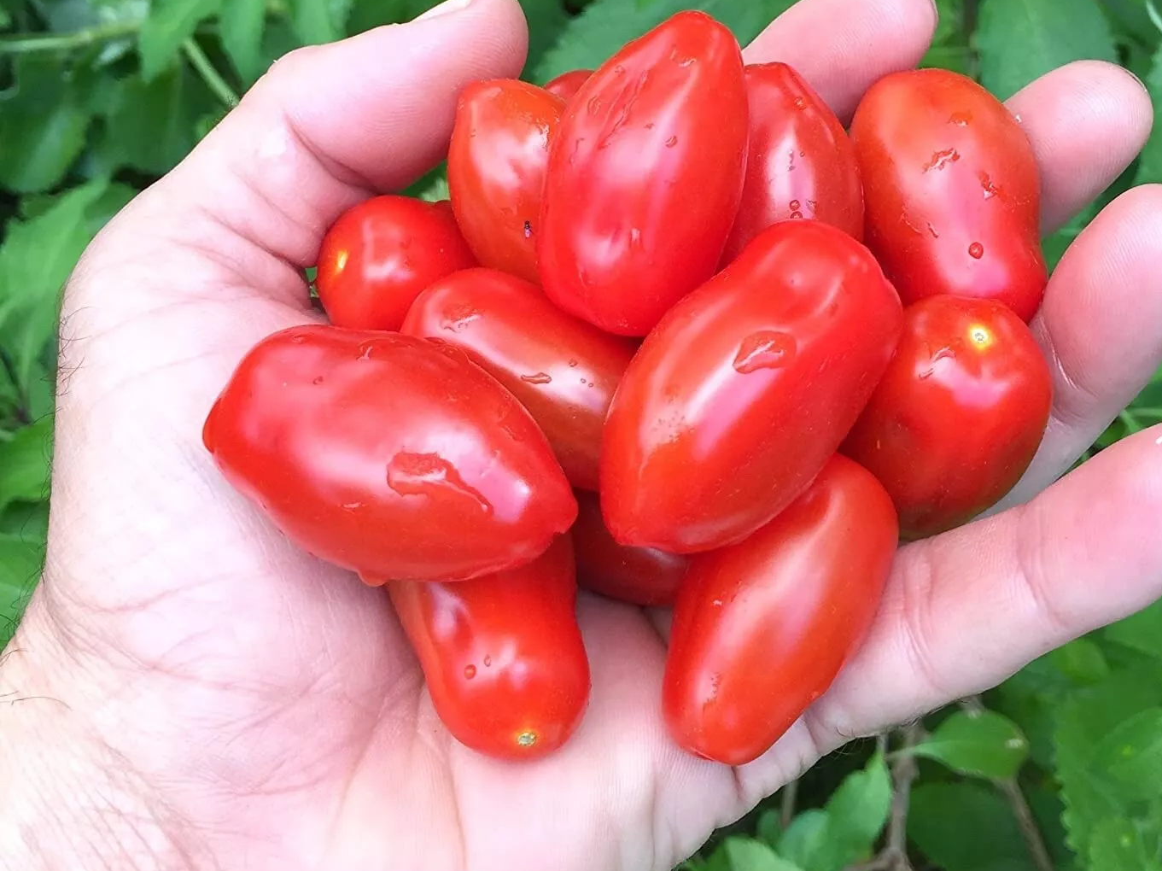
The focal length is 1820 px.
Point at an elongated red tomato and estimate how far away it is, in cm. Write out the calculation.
Location: (388, 453)
Opposite edges: (222, 394), (573, 520)
Apparent span = √((573 - 222)² + (520 - 394)²) = 373 px
Actual span ≈ 4.4 cm
Distance = focal length × actual span / apparent span = 1820 × 4.4 / 373 = 21.5 cm
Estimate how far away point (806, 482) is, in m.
0.22
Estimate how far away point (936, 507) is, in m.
0.24
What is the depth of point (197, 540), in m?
0.23
